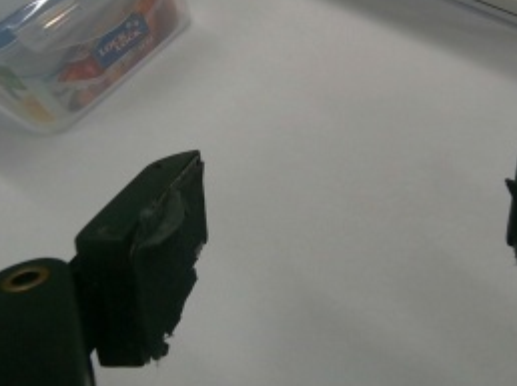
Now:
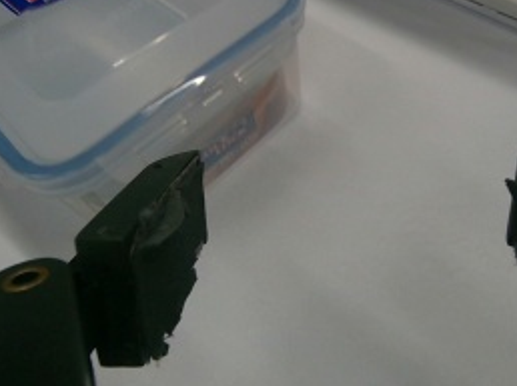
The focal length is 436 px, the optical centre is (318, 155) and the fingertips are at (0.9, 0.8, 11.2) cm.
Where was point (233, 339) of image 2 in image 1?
[223, 329]
